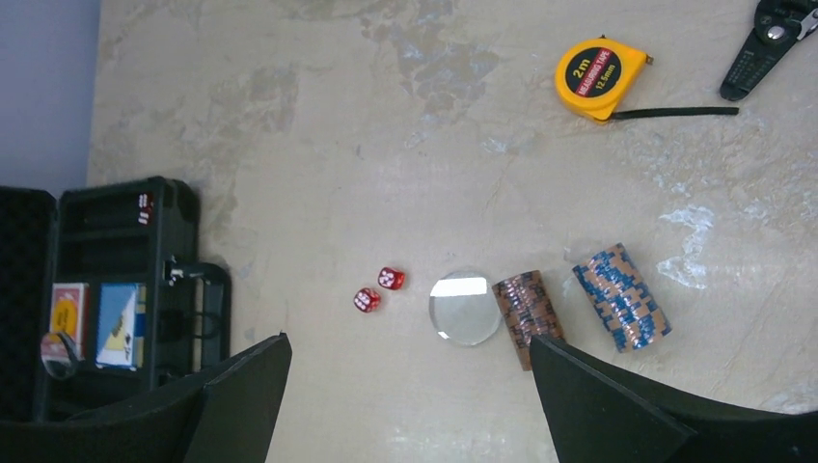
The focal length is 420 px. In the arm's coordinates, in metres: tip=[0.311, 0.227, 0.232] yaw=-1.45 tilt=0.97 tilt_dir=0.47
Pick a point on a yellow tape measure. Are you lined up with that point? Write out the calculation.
Yellow tape measure: pixel (600, 67)
Spot straight below the gripper: (520, 319)
Error right in the image ≈ 0.066 m
Error up in the image ≈ 0.189 m
Image right, in the arm's axes = (cos(yaw), sin(yaw)) = (cos(-1.45), sin(-1.45)) = (0.121, -0.993)
Image up, in the arm's axes = (-sin(yaw), cos(yaw)) = (0.993, 0.121)
Move = error right · image right + error up · image up = 0.066 · (0.121, -0.993) + 0.189 · (0.993, 0.121) = (0.196, -0.043) m
Goal = tip + move = (0.311, 0.227) + (0.196, -0.043) = (0.507, 0.184) m
Length of the move = √(0.196² + (-0.043)²) = 0.201 m
Lined up (within 0.02 m)? 0.201 ≥ 0.02, so no
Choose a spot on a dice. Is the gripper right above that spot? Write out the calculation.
Dice: pixel (390, 279)
Spot straight below the gripper: (520, 319)
Error right in the image ≈ -0.119 m
Error up in the image ≈ 0.034 m
Image right, in the arm's axes = (cos(yaw), sin(yaw)) = (cos(-1.45), sin(-1.45)) = (0.121, -0.993)
Image up, in the arm's axes = (-sin(yaw), cos(yaw)) = (0.993, 0.121)
Move = error right · image right + error up · image up = -0.119 · (0.121, -0.993) + 0.034 · (0.993, 0.121) = (0.019, 0.122) m
Goal = tip + move = (0.311, 0.227) + (0.019, 0.122) = (0.330, 0.349) m
Length of the move = √(0.019² + 0.122²) = 0.123 m
Lined up (within 0.02 m)? 0.123 ≥ 0.02, so no
